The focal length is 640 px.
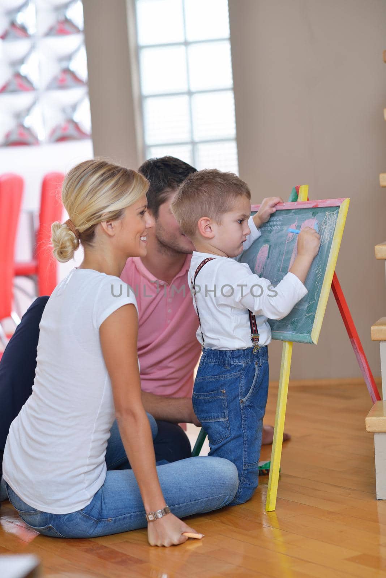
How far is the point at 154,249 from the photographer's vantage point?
2121mm

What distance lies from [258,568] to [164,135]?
8.77 ft

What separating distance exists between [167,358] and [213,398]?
0.43 m

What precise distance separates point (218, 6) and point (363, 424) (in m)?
2.36

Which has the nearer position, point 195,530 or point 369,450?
point 195,530

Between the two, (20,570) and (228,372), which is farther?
(228,372)

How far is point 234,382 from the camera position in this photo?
1.70 meters

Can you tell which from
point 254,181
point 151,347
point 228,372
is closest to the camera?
point 228,372

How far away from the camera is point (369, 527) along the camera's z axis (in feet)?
4.87

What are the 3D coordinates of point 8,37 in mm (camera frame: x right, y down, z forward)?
(-1374, -1879, 4809)

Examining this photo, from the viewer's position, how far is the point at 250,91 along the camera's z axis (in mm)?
3299

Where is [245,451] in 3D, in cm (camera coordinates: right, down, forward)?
(14, 43, 171)

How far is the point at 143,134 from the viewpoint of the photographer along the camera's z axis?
11.7 feet

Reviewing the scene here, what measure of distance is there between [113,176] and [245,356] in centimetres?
58

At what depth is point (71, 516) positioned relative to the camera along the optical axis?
1.45 metres

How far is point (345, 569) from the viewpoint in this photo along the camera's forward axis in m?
1.28

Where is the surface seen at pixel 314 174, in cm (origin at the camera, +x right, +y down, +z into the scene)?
(61, -57, 324)

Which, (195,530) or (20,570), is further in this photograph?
(195,530)

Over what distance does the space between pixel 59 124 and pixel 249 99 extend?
6.57ft

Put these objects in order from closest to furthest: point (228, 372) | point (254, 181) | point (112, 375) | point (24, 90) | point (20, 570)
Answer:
point (20, 570)
point (112, 375)
point (228, 372)
point (254, 181)
point (24, 90)

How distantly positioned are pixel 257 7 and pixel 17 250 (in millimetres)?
2717

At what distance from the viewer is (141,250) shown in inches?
62.2

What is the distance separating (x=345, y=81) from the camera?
125 inches
